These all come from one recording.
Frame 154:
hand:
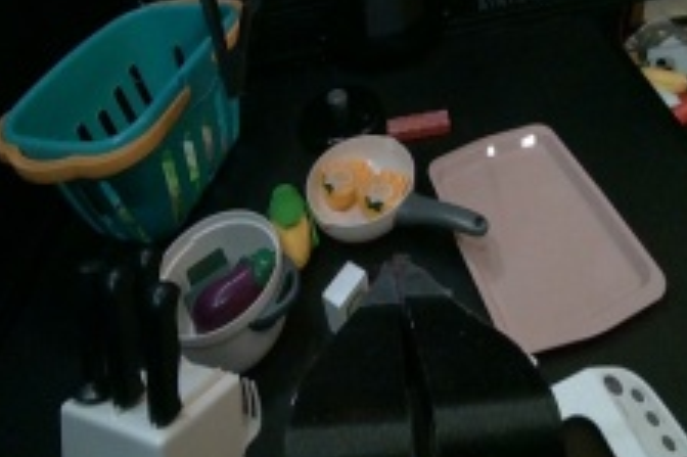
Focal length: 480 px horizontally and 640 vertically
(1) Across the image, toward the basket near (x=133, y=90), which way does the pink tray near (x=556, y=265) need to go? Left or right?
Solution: Left.
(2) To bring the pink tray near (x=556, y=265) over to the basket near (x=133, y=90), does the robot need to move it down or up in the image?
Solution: Up.
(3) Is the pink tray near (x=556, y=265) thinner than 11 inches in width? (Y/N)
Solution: Y.
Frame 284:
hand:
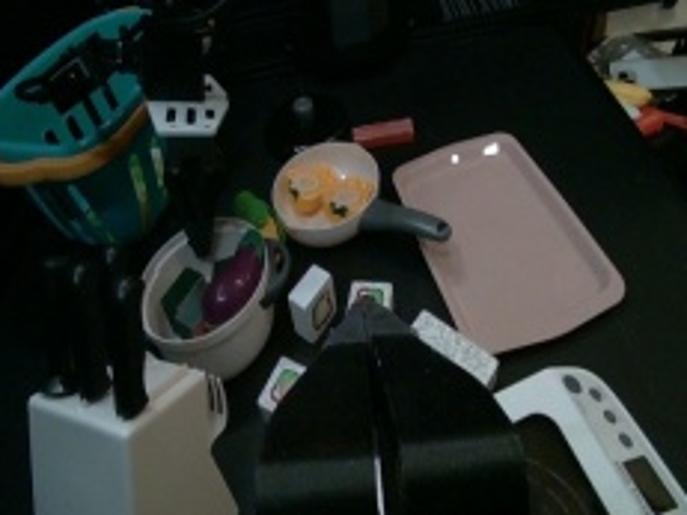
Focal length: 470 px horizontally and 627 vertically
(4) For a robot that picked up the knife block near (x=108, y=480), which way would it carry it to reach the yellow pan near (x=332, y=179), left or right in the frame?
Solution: Right.
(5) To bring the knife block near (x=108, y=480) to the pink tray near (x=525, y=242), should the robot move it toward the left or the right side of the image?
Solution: Right.
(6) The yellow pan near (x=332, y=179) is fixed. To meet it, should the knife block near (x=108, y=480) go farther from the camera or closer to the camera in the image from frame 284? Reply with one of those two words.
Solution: Farther.
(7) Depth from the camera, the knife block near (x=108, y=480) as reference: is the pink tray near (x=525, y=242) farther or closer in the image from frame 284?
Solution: Farther.
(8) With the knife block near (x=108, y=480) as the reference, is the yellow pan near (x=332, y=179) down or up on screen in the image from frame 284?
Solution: Up.
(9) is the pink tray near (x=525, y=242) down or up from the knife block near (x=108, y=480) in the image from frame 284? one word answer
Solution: Up.
